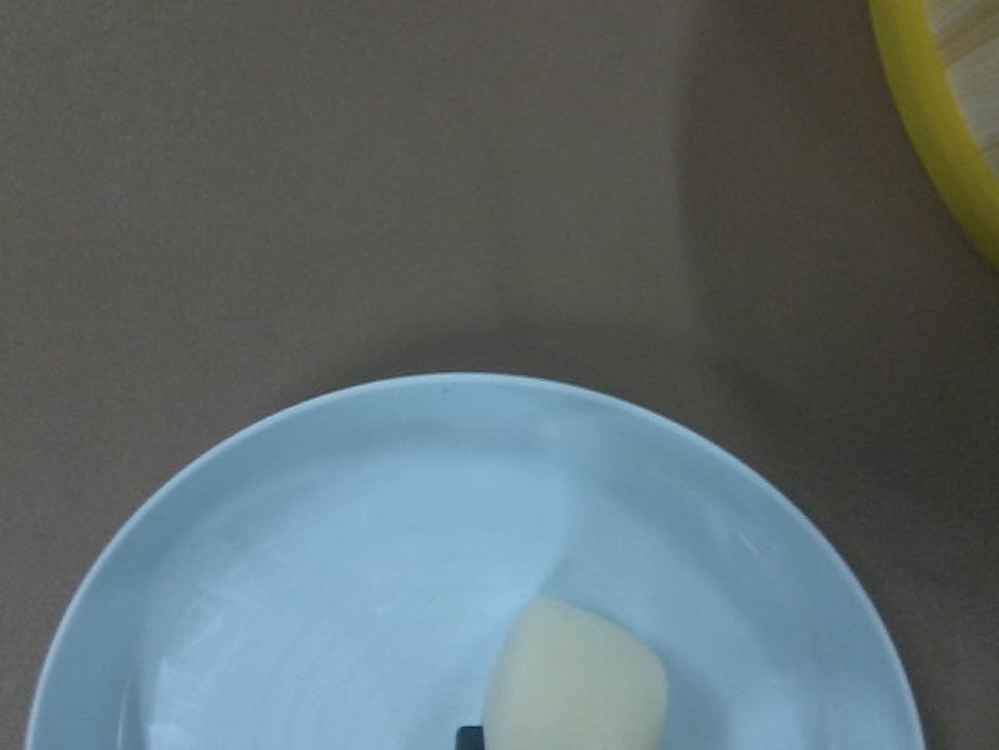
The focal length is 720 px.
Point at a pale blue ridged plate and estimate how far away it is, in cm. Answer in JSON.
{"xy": [317, 589], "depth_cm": 16.4}
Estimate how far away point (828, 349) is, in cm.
16.1
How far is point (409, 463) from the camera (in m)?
0.161
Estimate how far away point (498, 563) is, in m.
0.163
